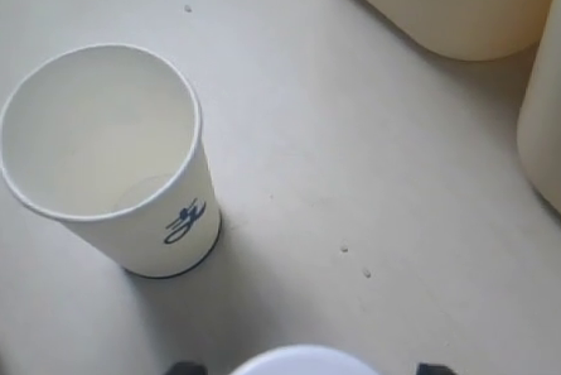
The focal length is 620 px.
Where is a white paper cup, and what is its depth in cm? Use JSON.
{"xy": [105, 157], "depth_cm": 28.3}
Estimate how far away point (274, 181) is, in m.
0.307
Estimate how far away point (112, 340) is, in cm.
27.7
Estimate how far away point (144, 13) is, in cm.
35.9
